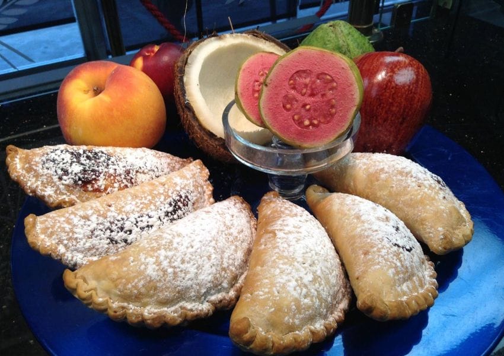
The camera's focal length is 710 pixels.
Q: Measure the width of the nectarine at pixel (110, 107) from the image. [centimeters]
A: 8.6
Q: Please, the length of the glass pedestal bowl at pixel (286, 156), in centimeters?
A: 8.8
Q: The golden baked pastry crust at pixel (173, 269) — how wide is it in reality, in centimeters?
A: 6.0
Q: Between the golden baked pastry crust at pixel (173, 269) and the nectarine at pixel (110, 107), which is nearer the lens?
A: golden baked pastry crust
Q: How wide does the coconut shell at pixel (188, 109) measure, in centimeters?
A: 9.7
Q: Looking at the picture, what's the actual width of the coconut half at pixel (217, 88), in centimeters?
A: 9.6
